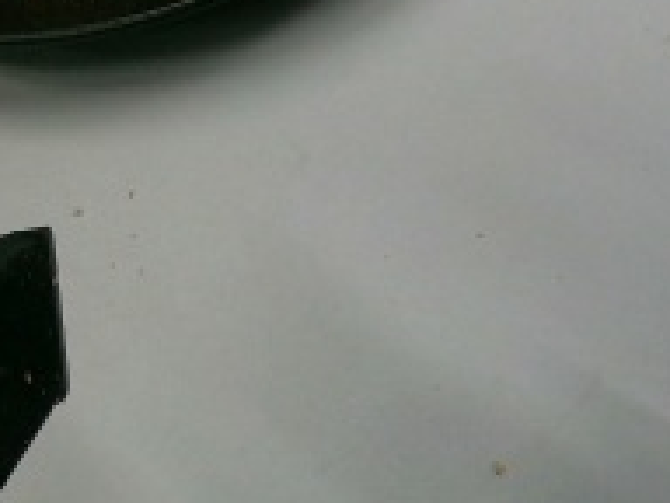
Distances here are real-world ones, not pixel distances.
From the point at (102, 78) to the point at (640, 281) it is 0.140 metres.
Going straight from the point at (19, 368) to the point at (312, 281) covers 0.078 metres.
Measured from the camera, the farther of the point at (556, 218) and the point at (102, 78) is the point at (102, 78).
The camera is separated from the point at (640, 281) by 0.140 metres.
